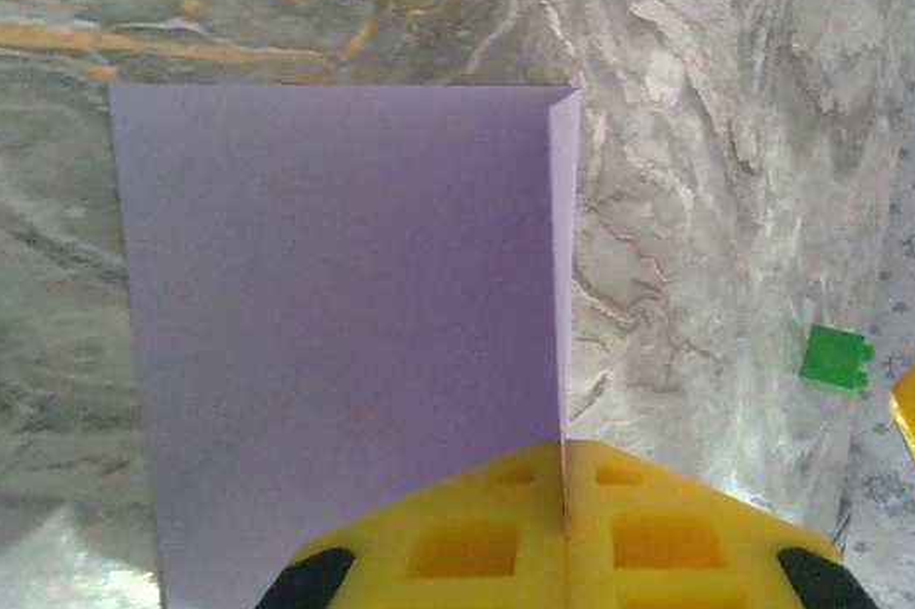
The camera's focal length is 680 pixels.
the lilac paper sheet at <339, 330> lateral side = Left
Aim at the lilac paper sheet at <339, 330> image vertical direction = Up
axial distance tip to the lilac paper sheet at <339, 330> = 6 mm
